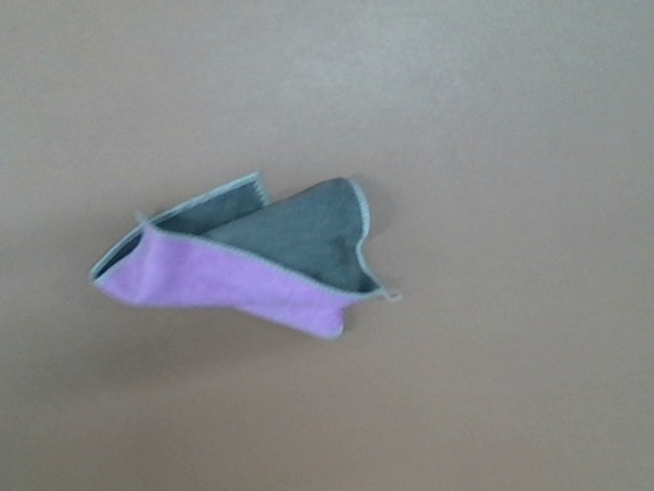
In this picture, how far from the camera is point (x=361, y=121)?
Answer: 48.1 centimeters
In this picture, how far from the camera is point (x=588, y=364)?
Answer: 53.3 centimeters
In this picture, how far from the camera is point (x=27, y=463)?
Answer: 51.3 centimeters
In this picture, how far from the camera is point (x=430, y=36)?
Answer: 47.2 centimeters
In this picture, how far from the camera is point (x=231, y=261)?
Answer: 47.5 centimeters
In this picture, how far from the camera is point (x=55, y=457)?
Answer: 51.4 centimeters
